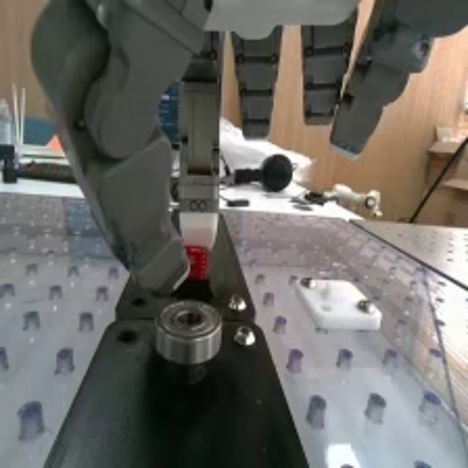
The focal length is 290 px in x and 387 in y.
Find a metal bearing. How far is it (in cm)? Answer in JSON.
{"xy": [189, 333], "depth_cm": 9.4}
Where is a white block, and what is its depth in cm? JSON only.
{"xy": [341, 306], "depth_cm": 16.2}
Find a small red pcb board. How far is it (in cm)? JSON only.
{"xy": [199, 264], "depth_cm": 15.2}
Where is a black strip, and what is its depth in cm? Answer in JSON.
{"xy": [178, 418], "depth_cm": 8.7}
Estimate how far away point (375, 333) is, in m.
0.155
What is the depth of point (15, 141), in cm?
102.9
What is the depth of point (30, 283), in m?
0.165
